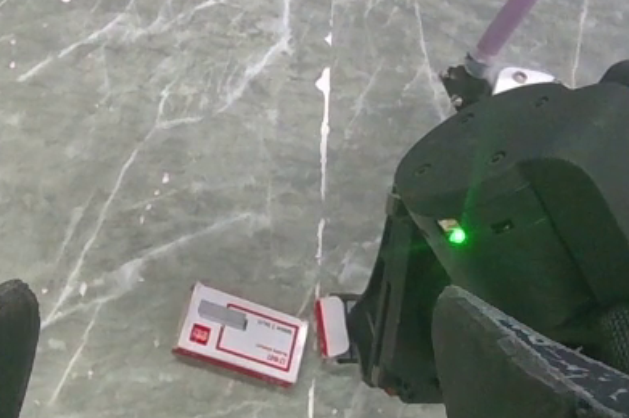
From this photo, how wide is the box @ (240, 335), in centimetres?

3.7 cm.

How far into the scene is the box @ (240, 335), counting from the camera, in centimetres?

37.9 cm.

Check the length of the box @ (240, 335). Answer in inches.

2.8 in.

